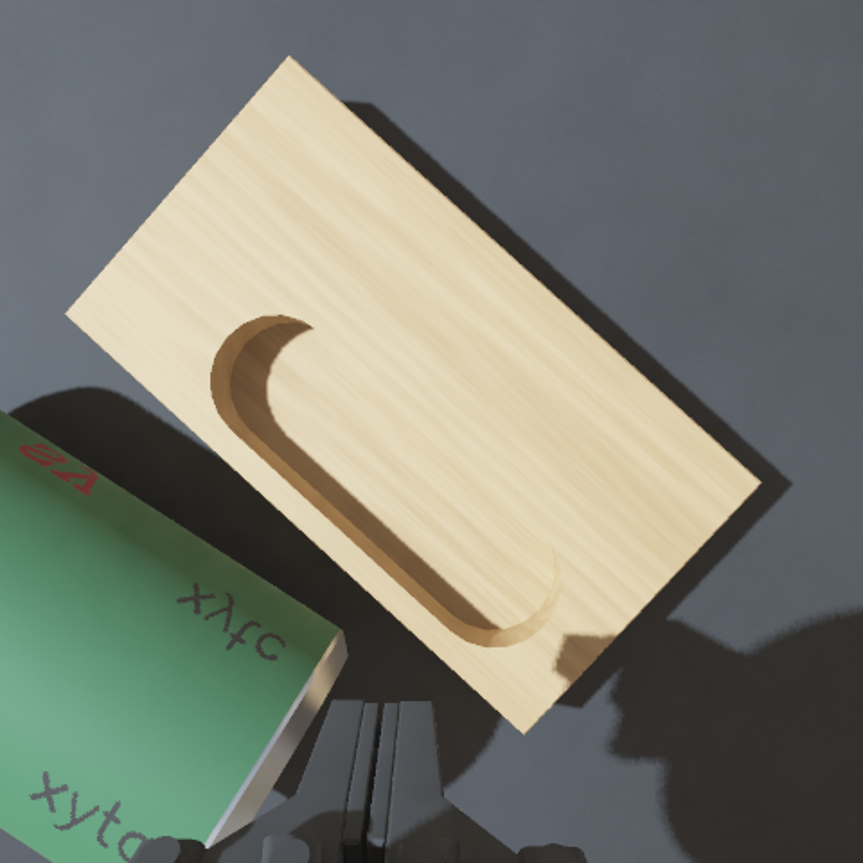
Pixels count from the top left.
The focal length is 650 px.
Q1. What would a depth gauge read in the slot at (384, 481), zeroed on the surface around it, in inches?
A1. 0.5 in

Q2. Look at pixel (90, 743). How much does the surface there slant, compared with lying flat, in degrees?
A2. 10°

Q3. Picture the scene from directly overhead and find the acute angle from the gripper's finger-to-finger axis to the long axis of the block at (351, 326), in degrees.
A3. 41°

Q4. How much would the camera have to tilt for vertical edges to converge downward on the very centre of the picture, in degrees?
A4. 4°

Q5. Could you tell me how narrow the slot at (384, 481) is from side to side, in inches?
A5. 1.3 in

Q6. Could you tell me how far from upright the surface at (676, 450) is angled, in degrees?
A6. 90°

